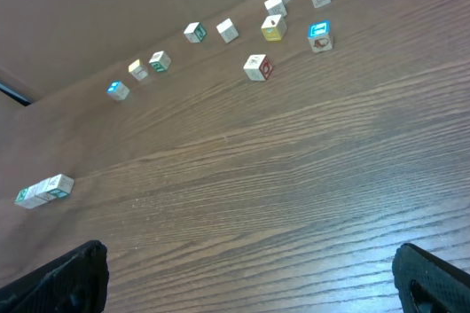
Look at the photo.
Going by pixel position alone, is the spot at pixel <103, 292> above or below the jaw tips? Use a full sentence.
The spot at pixel <103, 292> appears below the jaw tips in the picture.
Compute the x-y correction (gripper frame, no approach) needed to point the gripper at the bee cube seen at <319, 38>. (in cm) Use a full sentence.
Aligning the claw with the bee cube seen at <319, 38> in the gripper frame takes 8.8 cm right and 4.8 cm up.
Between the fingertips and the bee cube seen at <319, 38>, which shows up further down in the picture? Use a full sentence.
The fingertips are further down in the picture.
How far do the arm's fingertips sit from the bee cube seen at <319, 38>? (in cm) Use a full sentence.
Measured from the fingertips, the bee cube seen at <319, 38> is 39.2 cm away.
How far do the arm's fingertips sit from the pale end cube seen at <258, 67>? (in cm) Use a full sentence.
Measured from the fingertips, the pale end cube seen at <258, 67> is 38.1 cm away.
